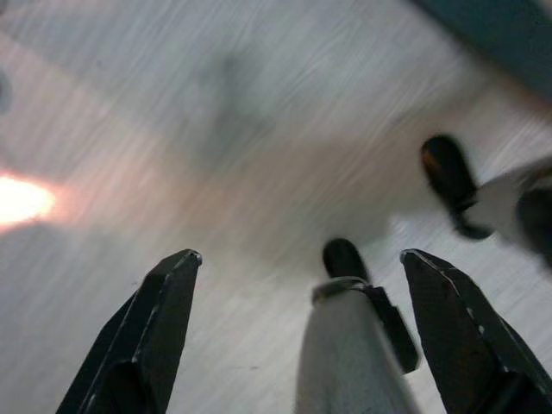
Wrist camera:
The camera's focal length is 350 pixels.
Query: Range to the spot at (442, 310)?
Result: 0.086 m
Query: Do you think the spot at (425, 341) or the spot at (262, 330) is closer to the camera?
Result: the spot at (425, 341)
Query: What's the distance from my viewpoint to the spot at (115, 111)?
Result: 0.585 m
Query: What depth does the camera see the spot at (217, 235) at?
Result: 0.592 m
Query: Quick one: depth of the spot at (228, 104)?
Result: 0.574 m
